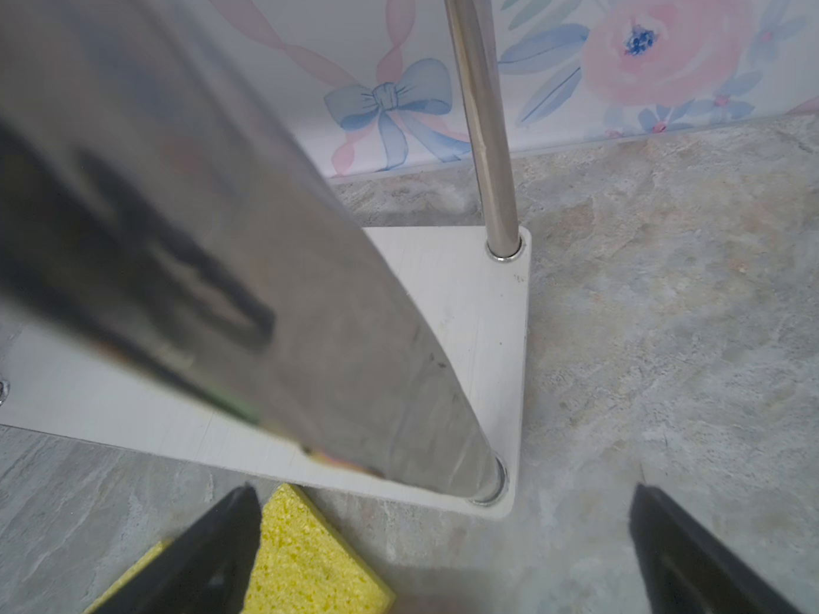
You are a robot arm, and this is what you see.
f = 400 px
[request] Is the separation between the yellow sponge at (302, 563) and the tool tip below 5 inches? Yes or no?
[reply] No.
